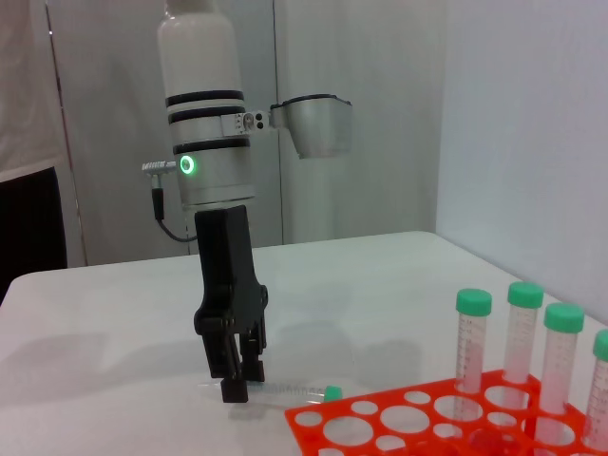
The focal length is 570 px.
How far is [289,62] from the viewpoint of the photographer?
61.42 inches

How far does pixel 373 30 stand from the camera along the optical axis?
1.100 metres

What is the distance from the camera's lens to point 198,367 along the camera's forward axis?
1.771ft

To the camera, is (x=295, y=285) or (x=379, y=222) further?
(x=379, y=222)

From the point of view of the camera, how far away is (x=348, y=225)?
1.327m

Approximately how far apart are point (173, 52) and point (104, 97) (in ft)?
4.187

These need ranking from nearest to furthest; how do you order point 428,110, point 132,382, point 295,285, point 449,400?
point 449,400 → point 132,382 → point 295,285 → point 428,110

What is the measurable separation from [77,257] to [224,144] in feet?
4.690

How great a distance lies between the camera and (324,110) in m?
0.407

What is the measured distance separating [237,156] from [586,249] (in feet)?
1.423

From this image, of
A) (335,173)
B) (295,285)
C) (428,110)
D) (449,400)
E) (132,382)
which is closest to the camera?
(449,400)

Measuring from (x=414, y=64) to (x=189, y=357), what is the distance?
2.137 ft

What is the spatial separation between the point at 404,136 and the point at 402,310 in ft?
1.514

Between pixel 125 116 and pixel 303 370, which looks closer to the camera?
pixel 303 370

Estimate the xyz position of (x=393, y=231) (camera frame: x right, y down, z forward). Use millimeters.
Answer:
(162, 4, 1116)

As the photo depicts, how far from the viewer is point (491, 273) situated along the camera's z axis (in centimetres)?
78.0

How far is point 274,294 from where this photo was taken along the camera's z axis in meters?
0.701

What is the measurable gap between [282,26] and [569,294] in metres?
1.168

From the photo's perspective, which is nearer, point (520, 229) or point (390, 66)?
point (520, 229)

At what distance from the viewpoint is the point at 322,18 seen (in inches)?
51.82

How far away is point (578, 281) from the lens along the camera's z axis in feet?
2.158

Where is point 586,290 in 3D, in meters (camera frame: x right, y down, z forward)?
(0.307, 0.068, 0.646)

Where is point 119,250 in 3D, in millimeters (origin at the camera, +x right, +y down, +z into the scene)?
(-563, 62, 1703)
